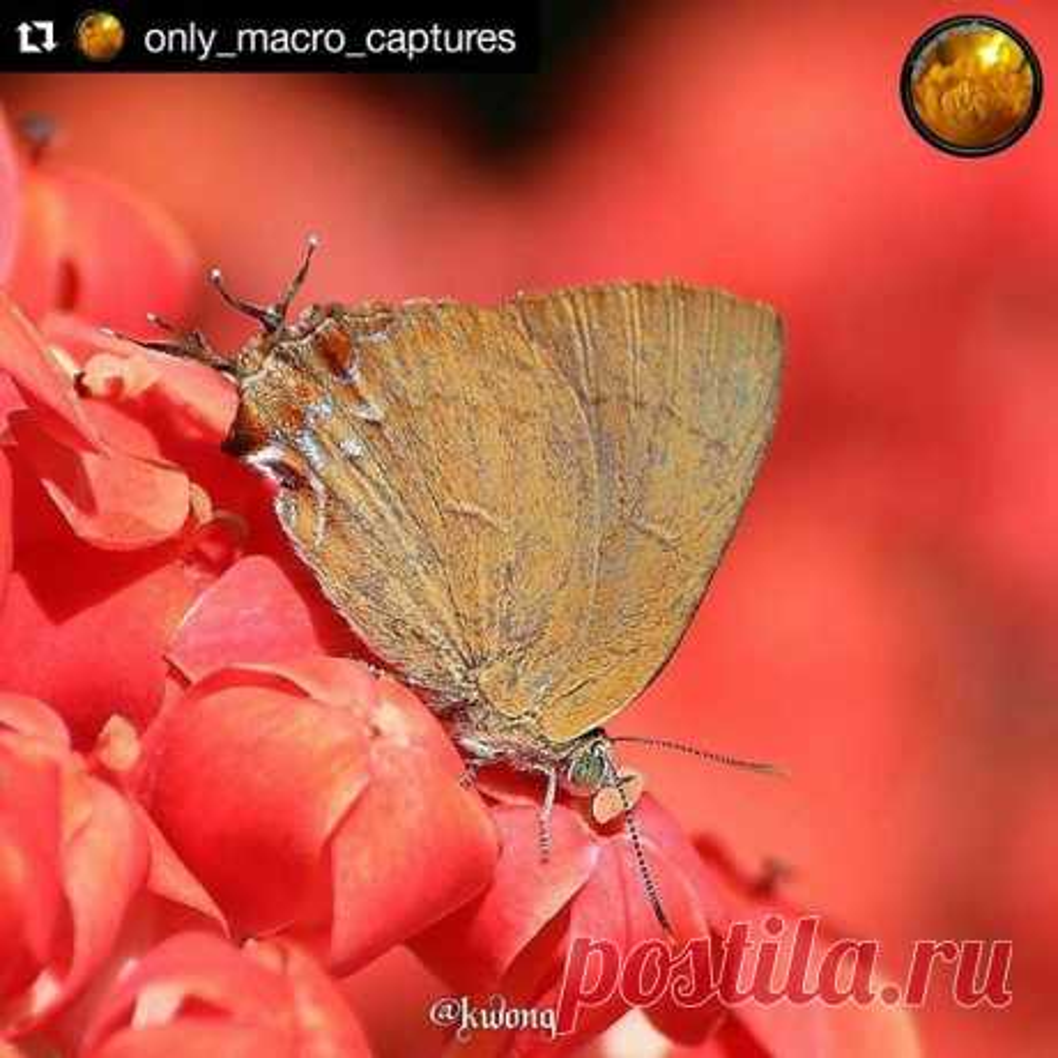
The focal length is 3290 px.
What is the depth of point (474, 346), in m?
0.101
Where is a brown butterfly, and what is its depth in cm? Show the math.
Location: (516, 493)
Opposite edges: (162, 323), (764, 769)
Apparent size = √((764 - 162)² + (769 - 323)²) = 749 px
Real size ≈ 2.3 cm
Depth = focal length · real size / apparent size = 3290 · 2.3 / 749 = 10.1 cm
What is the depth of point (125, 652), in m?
0.088
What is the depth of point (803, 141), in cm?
13.5
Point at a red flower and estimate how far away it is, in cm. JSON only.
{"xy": [318, 806], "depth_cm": 8.5}
